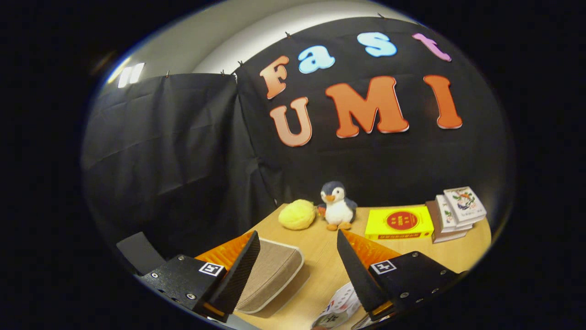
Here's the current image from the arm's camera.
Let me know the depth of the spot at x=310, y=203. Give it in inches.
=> 26 inches.
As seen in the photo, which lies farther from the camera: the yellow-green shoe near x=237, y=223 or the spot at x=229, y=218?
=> Can't see any yellow-green shoe.
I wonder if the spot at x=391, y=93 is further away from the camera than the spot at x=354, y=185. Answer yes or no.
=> No.
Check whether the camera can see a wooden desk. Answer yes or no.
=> Yes.
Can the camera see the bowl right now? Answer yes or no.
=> No.
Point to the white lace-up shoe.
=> Not found.
